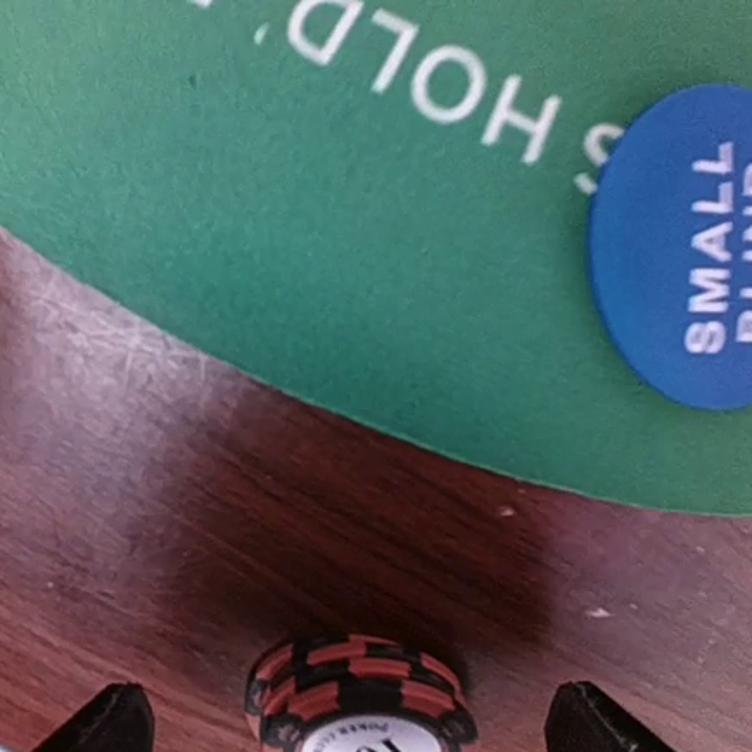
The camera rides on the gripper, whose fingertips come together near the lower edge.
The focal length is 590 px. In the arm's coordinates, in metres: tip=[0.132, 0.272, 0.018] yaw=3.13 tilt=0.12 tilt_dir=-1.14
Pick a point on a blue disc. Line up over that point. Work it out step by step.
Blue disc: pixel (718, 220)
Going straight down, the gripper lands at: (349, 725)
Gap right in the image ≈ 0.053 m
Gap up in the image ≈ 0.085 m
Image right, in the arm's axes = (cos(yaw), sin(yaw)) = (cos(3.13), sin(3.13)) = (-1.000, 0.012)
Image up, in the arm's axes = (-sin(yaw), cos(yaw)) = (-0.012, -1.000)
Move = gap right × image right + gap up × image up = 0.053 × (-1.000, 0.012) + 0.085 × (-0.012, -1.000) = (-0.054, -0.084) m
New position = tip + move = (0.132, 0.272) + (-0.054, -0.084) = (0.078, 0.188) m
Distance to move = √((-0.054)² + (-0.084)²) = 0.100 m
Lined up to begin with (within 0.02 m)? 0.100 ≥ 0.02, so no
